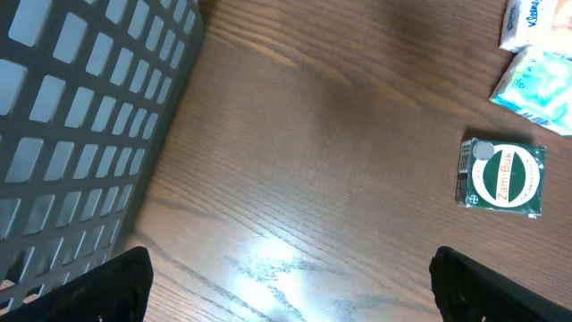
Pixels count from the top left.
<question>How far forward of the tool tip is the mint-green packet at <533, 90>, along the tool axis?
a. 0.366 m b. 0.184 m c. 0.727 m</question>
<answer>b</answer>
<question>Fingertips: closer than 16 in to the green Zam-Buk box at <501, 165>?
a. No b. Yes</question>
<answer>b</answer>
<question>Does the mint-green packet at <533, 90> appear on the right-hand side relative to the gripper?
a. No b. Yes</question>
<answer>b</answer>
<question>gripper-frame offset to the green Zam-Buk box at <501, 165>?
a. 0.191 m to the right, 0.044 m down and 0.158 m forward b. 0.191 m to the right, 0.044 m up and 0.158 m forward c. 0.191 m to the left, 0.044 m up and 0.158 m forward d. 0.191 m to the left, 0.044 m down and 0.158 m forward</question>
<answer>a</answer>
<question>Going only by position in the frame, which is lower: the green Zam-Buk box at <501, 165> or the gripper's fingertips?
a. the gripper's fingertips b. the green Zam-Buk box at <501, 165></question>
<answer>a</answer>
